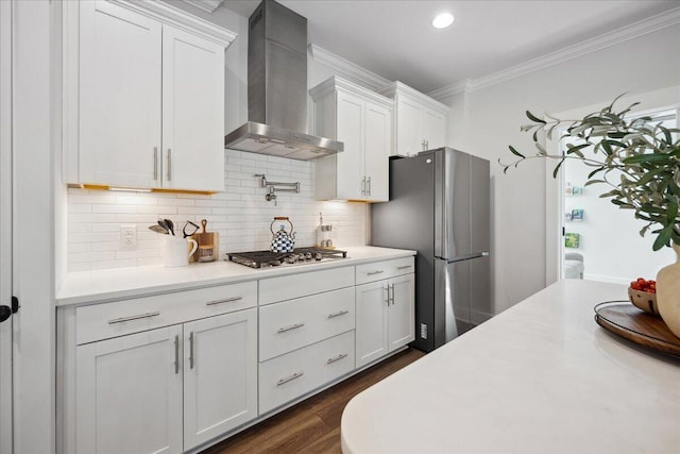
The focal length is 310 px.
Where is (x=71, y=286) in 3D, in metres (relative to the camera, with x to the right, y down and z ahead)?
(-1.21, 0.27, 1.38)

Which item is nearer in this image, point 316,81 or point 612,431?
point 612,431

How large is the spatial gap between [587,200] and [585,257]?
3.21 feet

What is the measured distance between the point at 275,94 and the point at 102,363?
195 centimetres

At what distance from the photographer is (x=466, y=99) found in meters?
3.60

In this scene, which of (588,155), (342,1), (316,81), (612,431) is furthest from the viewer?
(588,155)

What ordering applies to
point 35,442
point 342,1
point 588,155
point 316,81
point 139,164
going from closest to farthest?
point 35,442 → point 139,164 → point 342,1 → point 316,81 → point 588,155

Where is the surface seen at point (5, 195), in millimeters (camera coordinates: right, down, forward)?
(-1182, -113, 1085)

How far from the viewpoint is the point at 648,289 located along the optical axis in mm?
956

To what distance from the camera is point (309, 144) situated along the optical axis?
228 centimetres

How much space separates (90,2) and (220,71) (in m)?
0.65

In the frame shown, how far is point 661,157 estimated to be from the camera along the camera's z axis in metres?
0.59

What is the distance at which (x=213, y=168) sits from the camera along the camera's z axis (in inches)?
75.6

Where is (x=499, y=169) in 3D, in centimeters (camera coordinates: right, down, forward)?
(175, -63, 336)

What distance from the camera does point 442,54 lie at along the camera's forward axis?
2.99 m

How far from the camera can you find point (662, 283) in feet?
2.42

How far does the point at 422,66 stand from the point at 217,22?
201 centimetres

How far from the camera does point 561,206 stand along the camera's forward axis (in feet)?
9.73

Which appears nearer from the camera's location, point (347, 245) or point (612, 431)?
point (612, 431)

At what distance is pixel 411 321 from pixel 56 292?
2.43 meters

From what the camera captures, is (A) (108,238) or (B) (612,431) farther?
(A) (108,238)

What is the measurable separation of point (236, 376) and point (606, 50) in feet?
12.9

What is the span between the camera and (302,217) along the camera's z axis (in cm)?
282
